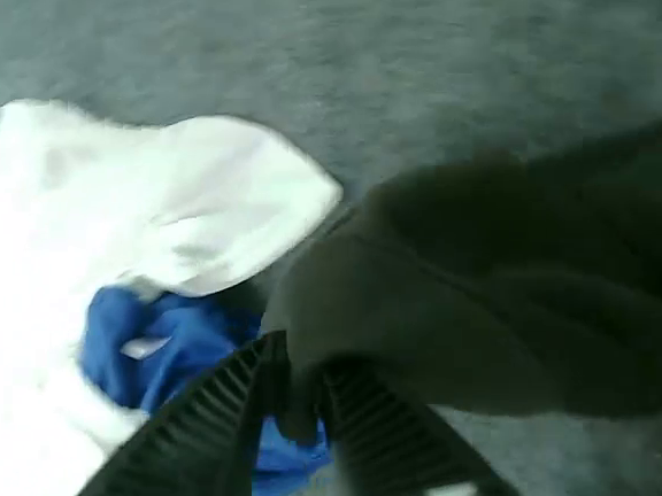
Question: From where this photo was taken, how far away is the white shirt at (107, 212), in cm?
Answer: 28.5

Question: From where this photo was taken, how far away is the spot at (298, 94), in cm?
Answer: 28.7

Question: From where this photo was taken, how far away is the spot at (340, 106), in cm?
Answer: 28.0

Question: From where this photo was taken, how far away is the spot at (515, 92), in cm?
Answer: 25.9

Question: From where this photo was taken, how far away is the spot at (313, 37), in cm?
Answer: 28.9

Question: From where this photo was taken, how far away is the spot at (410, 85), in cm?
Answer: 27.3

